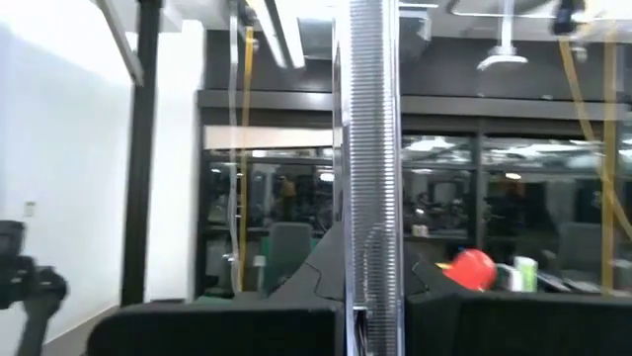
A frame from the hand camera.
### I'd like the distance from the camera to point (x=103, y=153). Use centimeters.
296 centimetres

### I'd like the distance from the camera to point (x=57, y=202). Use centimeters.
257 centimetres

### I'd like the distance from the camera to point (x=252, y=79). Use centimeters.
378 centimetres

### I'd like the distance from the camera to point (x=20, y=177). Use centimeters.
231 centimetres

